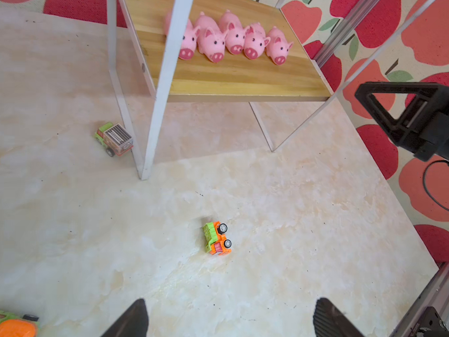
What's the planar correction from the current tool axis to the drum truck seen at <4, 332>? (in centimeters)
Move 19.4 centimeters left and 10.6 centimeters down.
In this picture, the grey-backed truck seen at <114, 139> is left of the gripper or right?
Left, no doubt.
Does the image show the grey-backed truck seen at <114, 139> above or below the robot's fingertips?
The grey-backed truck seen at <114, 139> appears above the robot's fingertips in the image.
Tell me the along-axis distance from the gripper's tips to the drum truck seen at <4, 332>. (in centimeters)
Something like 5.6 centimeters.
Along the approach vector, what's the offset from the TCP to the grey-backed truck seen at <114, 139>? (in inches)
9.4 inches ahead.
